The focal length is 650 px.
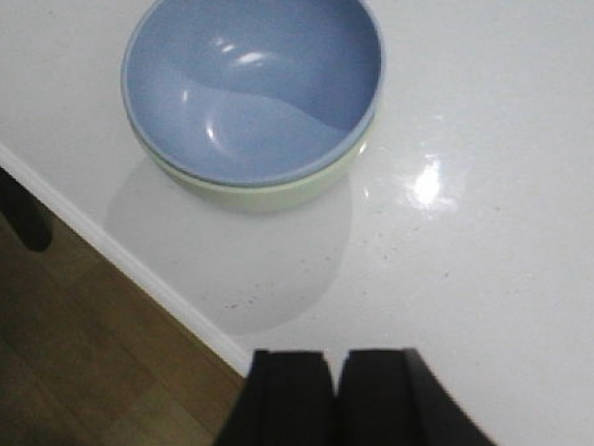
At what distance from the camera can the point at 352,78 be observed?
36.2cm

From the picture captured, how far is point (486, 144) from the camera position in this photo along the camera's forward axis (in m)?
0.396

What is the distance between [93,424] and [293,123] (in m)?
0.891

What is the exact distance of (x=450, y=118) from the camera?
0.407 meters

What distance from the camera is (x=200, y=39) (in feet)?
1.233

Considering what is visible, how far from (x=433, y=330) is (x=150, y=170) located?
0.620ft

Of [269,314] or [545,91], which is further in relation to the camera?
[545,91]

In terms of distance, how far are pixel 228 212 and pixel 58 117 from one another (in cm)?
12.8

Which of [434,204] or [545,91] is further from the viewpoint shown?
[545,91]

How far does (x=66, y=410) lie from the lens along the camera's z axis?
112.0cm

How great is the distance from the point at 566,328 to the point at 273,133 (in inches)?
7.64

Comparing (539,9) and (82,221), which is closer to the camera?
(82,221)

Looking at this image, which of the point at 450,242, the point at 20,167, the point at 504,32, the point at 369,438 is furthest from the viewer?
the point at 504,32

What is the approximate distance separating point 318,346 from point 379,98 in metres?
0.129

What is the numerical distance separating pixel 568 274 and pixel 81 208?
10.86 inches

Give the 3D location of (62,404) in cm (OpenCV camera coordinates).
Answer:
(-39.4, 30.6, 112.5)

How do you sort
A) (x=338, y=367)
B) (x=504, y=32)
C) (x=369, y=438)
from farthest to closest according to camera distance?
(x=504, y=32) > (x=338, y=367) > (x=369, y=438)

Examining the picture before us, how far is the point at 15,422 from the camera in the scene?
1.112 m

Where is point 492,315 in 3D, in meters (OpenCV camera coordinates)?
(0.104, 0.049, 0.342)

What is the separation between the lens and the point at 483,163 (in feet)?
1.278

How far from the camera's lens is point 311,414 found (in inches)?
3.74

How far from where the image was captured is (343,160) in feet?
1.057

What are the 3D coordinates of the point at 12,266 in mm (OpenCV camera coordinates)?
(-532, 82, 1254)
